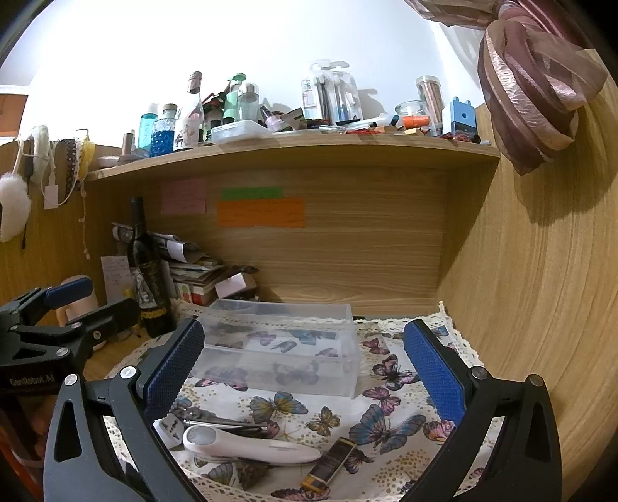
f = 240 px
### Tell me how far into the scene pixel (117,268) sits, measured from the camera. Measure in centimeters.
43.1 centimeters.

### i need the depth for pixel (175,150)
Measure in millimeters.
327 millimeters.

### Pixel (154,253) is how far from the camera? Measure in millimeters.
408 millimeters.

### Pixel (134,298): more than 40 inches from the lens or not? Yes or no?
No.

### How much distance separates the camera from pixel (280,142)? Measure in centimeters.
27.8 centimeters.

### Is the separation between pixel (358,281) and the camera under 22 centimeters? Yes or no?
No.

